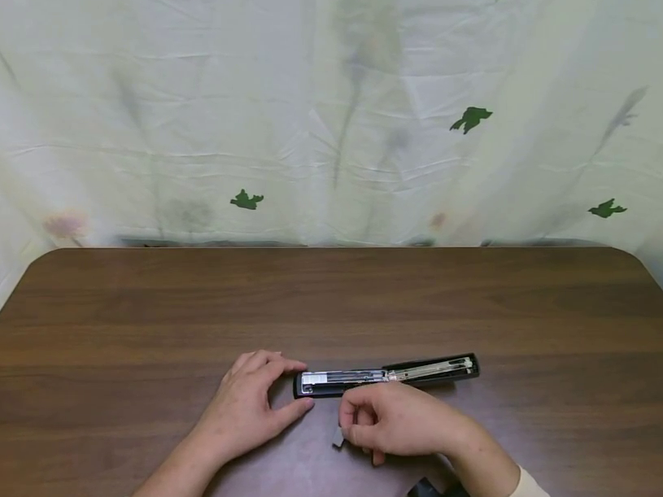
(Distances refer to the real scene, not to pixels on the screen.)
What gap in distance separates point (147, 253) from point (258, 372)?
1.036 ft

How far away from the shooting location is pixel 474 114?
0.493 meters

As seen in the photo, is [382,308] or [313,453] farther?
[382,308]

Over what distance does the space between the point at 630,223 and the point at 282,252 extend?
585 mm

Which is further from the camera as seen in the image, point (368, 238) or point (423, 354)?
point (368, 238)

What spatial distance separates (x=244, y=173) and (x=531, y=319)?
483mm

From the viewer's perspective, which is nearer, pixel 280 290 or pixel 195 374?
pixel 195 374

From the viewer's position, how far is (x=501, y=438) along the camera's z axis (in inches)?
18.19

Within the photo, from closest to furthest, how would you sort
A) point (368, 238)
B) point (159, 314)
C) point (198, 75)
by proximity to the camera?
point (198, 75)
point (159, 314)
point (368, 238)

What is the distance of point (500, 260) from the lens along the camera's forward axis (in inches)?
25.72

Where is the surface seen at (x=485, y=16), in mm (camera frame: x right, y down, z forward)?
(154, -259, 381)

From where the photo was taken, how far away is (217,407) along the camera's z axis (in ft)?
1.383

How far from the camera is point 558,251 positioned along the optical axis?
681 mm

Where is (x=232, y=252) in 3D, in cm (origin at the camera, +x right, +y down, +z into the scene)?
(-16.0, 0.7, 63.9)

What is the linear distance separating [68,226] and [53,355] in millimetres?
215

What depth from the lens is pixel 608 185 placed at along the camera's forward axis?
0.592 metres

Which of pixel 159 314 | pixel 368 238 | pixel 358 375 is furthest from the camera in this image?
pixel 368 238

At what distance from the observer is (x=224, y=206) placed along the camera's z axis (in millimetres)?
608

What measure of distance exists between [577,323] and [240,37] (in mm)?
617

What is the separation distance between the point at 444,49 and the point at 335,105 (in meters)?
0.143

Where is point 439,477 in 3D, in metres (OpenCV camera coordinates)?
(0.114, 0.269, 0.417)

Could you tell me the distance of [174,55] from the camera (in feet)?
1.341

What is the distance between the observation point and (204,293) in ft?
1.920
